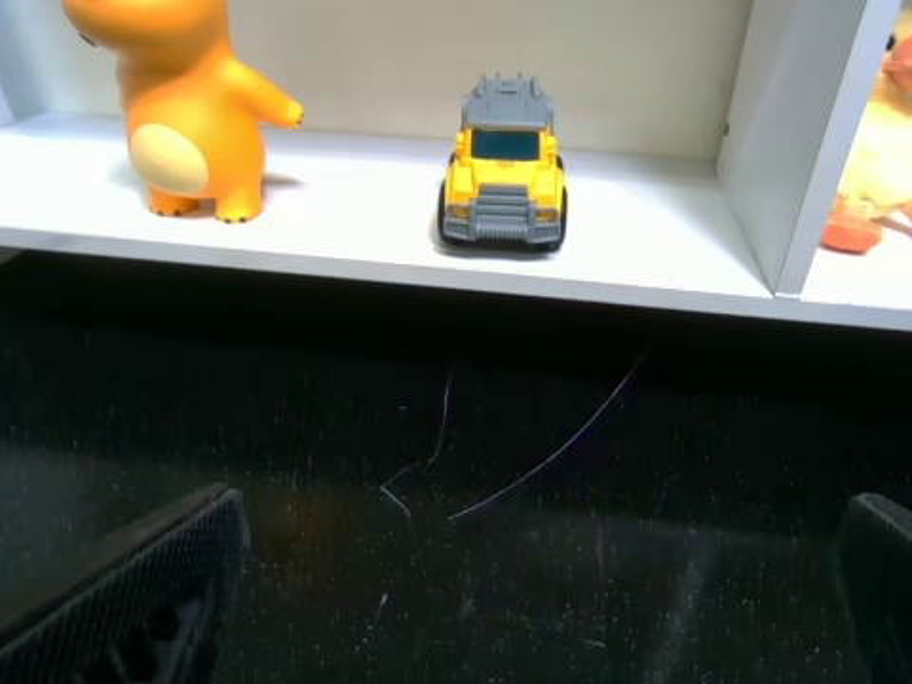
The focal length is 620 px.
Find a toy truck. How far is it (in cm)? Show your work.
Location: (502, 206)
Edges: (451, 157), (561, 165)
Apparent span = sqrt((561 - 451)^2 + (165 - 157)^2) = 110 px
Real span: about 5.3 cm
Depth = focal length * real span / apparent span = 620 * 5.3 / 110 = 29.9 cm
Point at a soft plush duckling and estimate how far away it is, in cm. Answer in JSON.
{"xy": [882, 183], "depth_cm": 33.1}
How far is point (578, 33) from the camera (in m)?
0.41
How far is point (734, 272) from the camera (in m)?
0.31
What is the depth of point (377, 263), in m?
0.30
